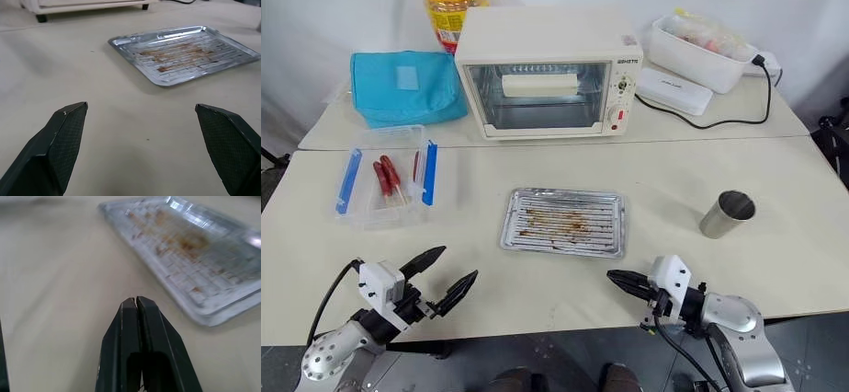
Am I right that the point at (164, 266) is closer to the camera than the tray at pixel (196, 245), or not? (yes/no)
Yes
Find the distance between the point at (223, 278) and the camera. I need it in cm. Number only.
14.7
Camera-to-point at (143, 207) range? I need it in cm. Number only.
25.8
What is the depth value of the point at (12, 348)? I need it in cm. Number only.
9.7
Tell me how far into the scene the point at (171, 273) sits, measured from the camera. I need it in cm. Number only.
15.1
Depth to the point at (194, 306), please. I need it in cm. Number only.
12.2
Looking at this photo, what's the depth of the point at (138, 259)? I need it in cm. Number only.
16.8
